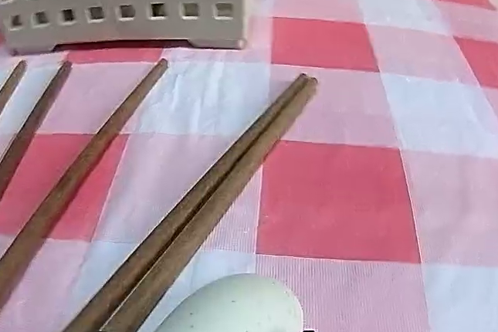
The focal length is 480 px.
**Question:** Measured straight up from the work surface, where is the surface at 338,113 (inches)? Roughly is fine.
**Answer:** approx. 0 inches

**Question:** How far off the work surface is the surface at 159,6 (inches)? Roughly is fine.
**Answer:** approx. 1 inch

